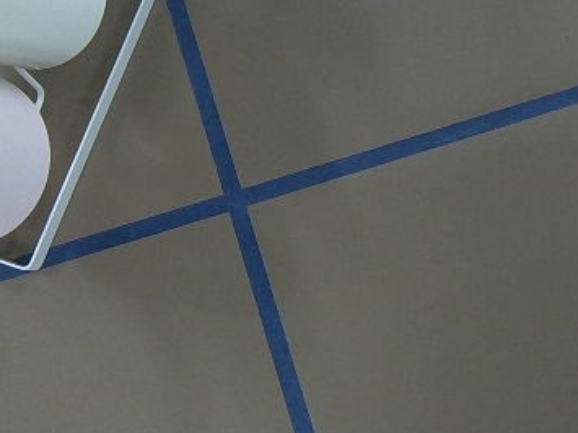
Tell me how far into the scene the spot at pixel (202, 297) sits, measured from the camera.
Options: 186.7 cm | 40.9 cm | 398.6 cm | 87.4 cm

40.9 cm

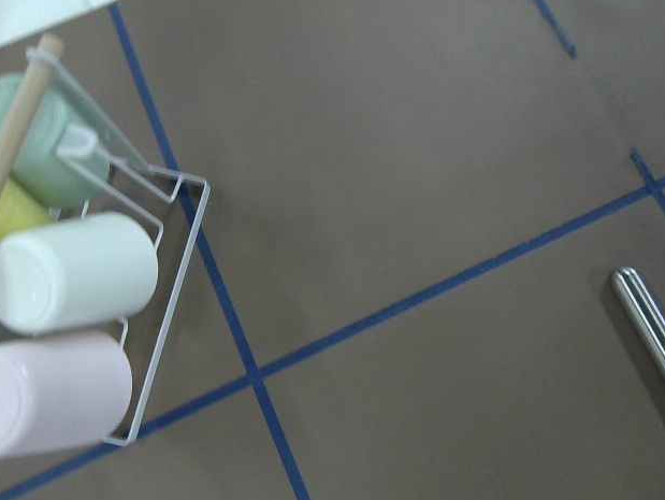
Tell me how far into the scene the spot at pixel (617, 294) sits, measured from the camera.
Options: 42.8 cm | 24.3 cm

42.8 cm

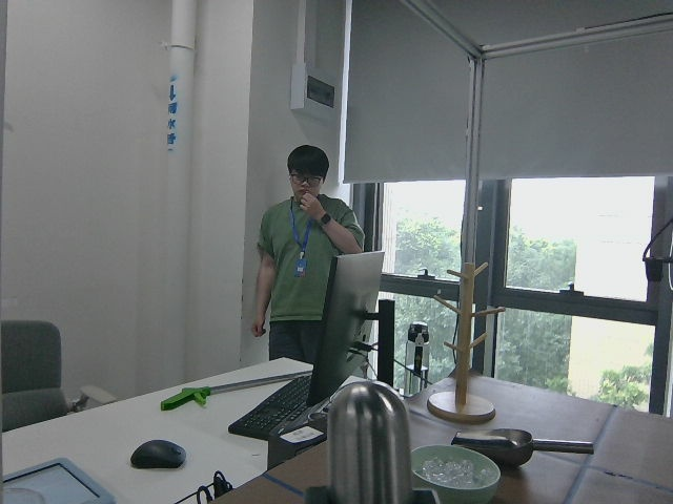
Tell me how far into the scene the spot at pixel (130, 423) sits, measured from the camera.
Options: 84.4 cm | 119.4 cm | 238.8 cm | 168.9 cm

119.4 cm

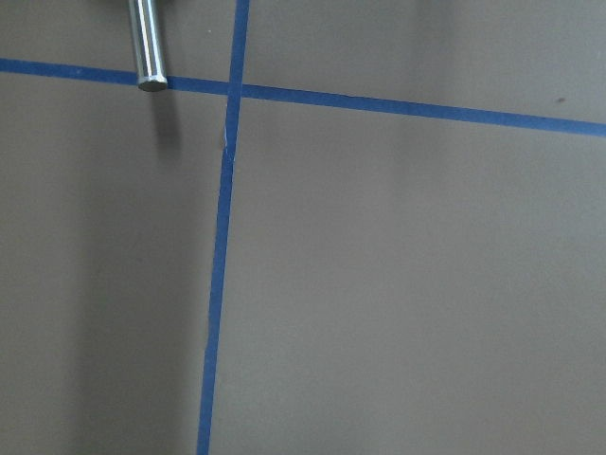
Tell me how far into the scene the spot at pixel (490, 179) sits, measured from the camera.
Options: 35.2 cm | 69.3 cm

35.2 cm

